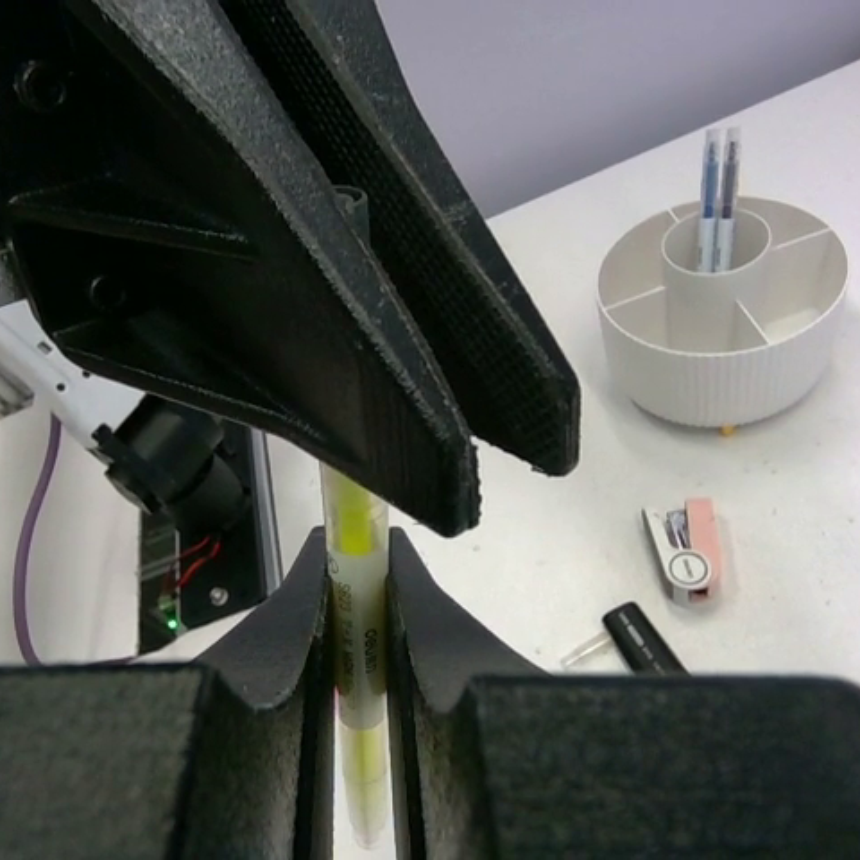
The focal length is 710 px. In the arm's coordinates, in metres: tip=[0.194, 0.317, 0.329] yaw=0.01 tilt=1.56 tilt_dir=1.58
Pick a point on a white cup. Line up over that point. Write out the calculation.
White cup: at (715, 368)
Going straight down, the gripper lands at: (364, 525)
Offset right in the image ≈ 0.136 m
Offset up in the image ≈ 0.218 m
Image right, in the arm's axes = (cos(yaw), sin(yaw)) = (cos(0.01), sin(0.01)) = (1.000, 0.010)
Image up, in the arm's axes = (-sin(yaw), cos(yaw)) = (-0.010, 1.000)
Move = offset right · image right + offset up · image up = 0.136 · (1.000, 0.010) + 0.218 · (-0.010, 1.000) = (0.134, 0.219) m
Target = tip + move = (0.194, 0.317) + (0.134, 0.219) = (0.328, 0.536) m
Length of the move = √(0.134² + 0.219²) = 0.257 m
Lined up before the move (within 0.02 m)? 0.257 ≥ 0.02, so no
